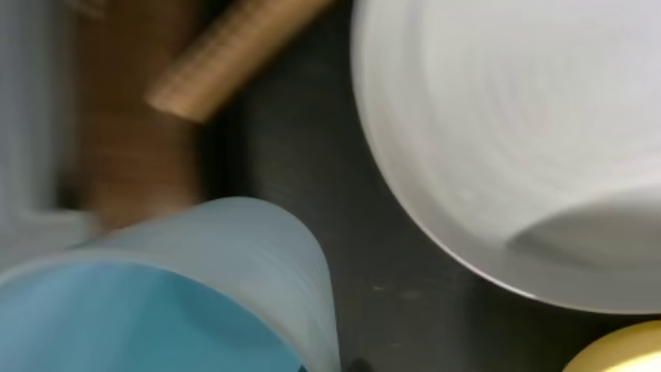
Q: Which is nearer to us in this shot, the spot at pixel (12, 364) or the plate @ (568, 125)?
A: spot at pixel (12, 364)
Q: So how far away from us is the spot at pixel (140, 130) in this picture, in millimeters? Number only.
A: 248
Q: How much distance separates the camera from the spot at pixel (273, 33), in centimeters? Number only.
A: 19.0
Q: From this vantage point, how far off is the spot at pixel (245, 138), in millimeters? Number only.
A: 224
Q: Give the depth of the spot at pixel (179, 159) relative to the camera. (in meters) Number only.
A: 0.243
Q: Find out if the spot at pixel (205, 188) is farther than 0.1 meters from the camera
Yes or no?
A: Yes
